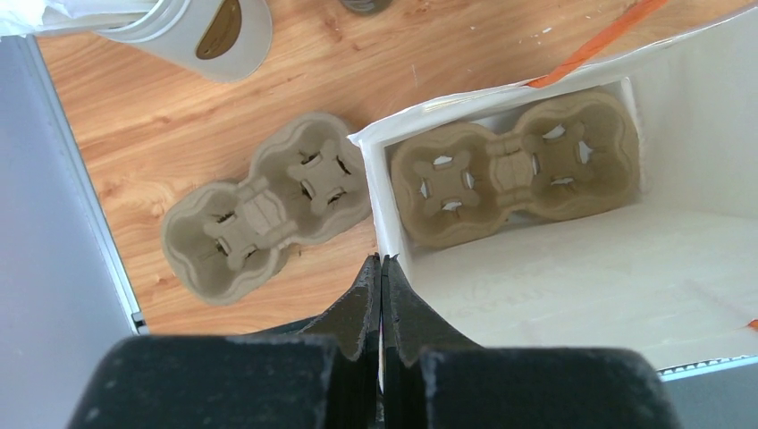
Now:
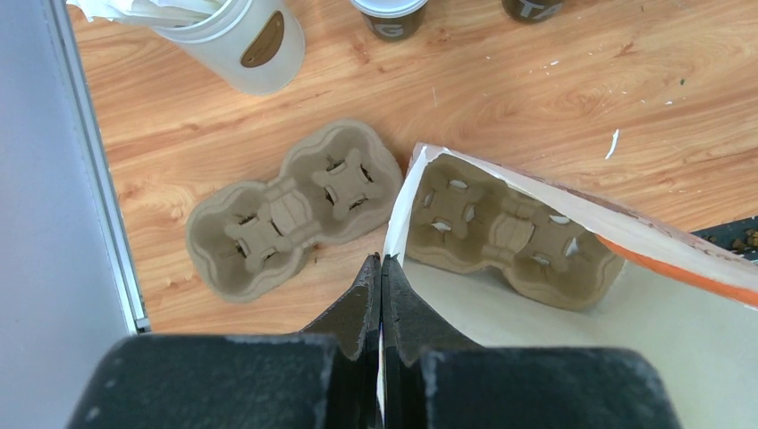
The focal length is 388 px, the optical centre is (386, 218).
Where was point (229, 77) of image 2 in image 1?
[190, 68]
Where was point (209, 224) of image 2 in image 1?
[185, 227]
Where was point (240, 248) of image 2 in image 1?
[220, 246]
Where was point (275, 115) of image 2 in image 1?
[247, 104]
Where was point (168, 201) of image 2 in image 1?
[148, 198]
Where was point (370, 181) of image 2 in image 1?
[347, 174]
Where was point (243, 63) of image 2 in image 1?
[199, 55]
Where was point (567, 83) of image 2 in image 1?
[560, 53]
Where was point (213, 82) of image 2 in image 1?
[179, 71]
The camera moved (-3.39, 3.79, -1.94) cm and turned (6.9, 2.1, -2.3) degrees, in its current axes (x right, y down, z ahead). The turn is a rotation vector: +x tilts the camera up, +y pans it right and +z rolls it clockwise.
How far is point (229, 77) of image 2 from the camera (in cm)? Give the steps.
In image 1: (190, 68)
Lens distortion: small
Corrected for the turn = (190, 68) rotated by (-6.9, -2.1, 2.3) degrees = (185, 110)
Shift in x = 185 - 229 = -44 px
Pixels from centre = 185 - 386 = -201 px
Depth = (focal length * move right - pixels from centre * move ahead) / shift = (388 * (-3.39) - (-201) * (-1.94)) / (-44) = (-1315.32 - 389.94) / (-44) = -1705.26 / (-44) = 38.8 cm
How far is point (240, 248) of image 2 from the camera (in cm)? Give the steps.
In image 1: (220, 246)
Lens distortion: small
Corrected for the turn = (220, 246) rotated by (-6.9, -2.1, 2.3) degrees = (198, 287)
Shift in x = 198 - 240 = -42 px
Pixels from centre = 198 - 386 = -188 px
Depth = (focal length * move right - pixels from centre * move ahead) / shift = (388 * (-3.39) - (-188) * (-1.94)) / (-42) = (-1315.32 - 364.72) / (-42) = -1680.04 / (-42) = 40.0 cm
